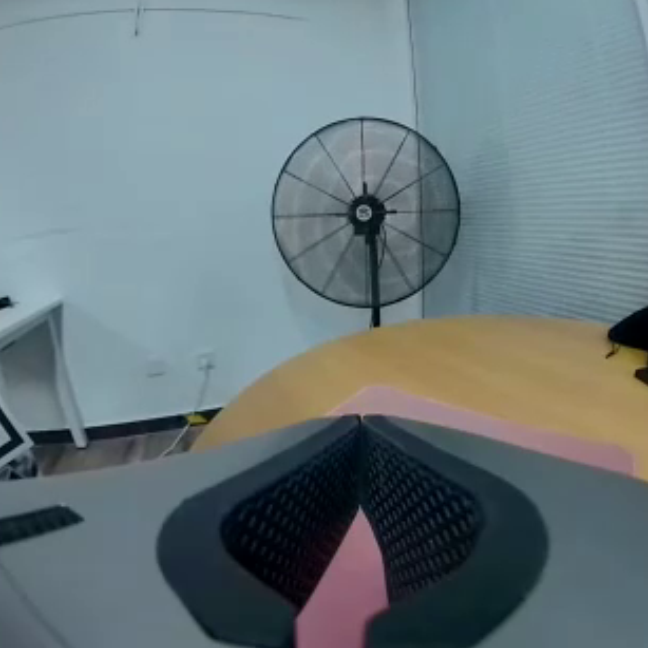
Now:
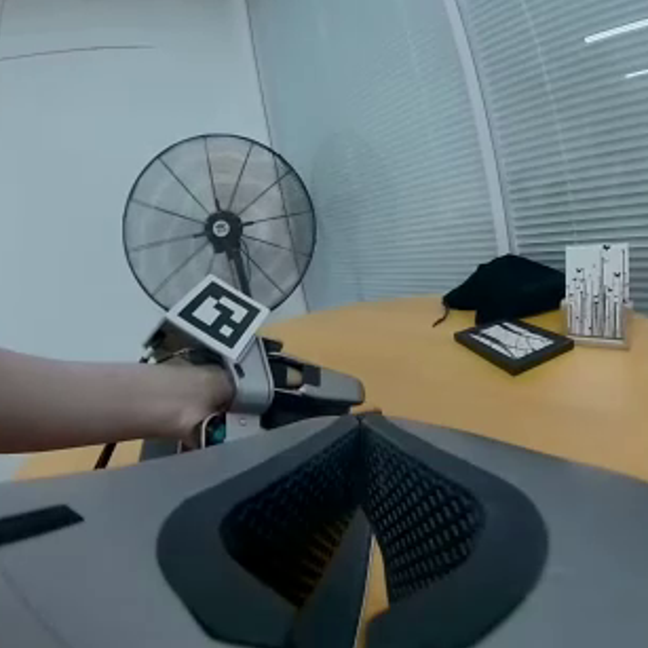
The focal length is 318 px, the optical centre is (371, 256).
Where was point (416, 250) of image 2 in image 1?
[567, 272]
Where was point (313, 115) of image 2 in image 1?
[474, 115]
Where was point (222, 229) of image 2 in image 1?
[365, 213]
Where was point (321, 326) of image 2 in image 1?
[483, 333]
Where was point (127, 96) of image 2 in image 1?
[281, 67]
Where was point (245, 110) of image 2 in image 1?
[397, 98]
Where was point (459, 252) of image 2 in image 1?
[615, 276]
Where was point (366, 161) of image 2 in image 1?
[529, 173]
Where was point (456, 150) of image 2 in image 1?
[634, 184]
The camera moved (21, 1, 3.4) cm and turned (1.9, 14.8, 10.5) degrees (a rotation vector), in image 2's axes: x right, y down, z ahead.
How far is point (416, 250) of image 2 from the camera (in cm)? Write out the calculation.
In image 1: (567, 272)
Lens distortion: too large to triangulate
Depth ≈ 95.4 cm
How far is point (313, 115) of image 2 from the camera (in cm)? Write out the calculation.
In image 1: (474, 115)
Lens distortion: too large to triangulate
Depth ≈ 114.8 cm
